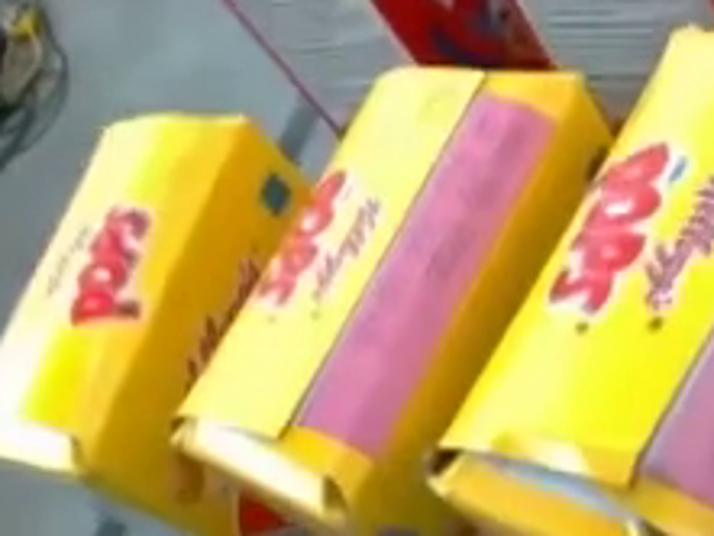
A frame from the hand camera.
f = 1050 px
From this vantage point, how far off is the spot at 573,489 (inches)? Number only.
4.5
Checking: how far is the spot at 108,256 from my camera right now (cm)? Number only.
18.4
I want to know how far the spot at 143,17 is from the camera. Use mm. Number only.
2642
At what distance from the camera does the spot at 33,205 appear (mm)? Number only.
2451
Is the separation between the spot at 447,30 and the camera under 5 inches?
no
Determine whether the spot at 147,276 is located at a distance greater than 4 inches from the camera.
yes
